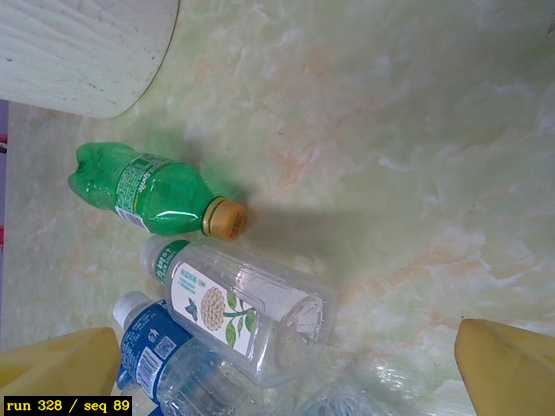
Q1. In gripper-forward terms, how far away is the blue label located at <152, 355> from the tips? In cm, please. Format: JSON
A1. {"result_cm": 9.3}

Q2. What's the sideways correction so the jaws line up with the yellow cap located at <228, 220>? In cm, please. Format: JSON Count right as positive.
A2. {"right_cm": -3.8}

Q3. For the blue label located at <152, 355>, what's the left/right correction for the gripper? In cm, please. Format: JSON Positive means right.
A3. {"right_cm": -8.7}

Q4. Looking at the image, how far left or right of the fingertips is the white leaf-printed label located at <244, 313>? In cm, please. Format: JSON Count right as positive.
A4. {"right_cm": -2.1}

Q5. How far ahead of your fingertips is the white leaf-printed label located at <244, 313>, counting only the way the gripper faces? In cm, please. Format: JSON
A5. {"result_cm": 6.9}

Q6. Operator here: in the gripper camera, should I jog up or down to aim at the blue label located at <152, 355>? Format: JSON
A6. {"result": "down"}

